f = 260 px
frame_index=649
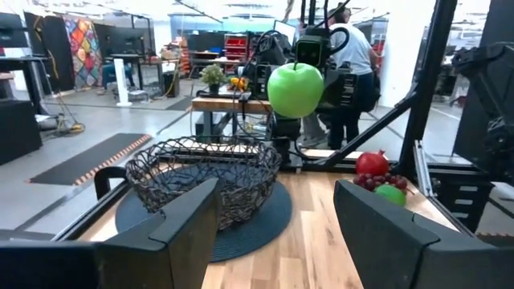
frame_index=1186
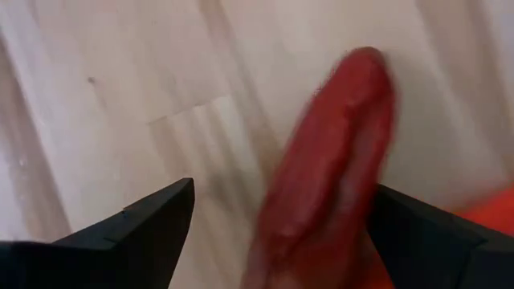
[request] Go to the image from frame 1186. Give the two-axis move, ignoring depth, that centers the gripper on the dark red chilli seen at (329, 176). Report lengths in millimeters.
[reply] To point right at the dark red chilli seen at (329, 176), I need to shift 13 millimeters to the right and 18 millimeters up.
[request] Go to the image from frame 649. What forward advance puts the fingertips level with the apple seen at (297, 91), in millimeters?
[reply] For the fingertips to be even with the apple seen at (297, 91), the arm must advance 258 millimeters.
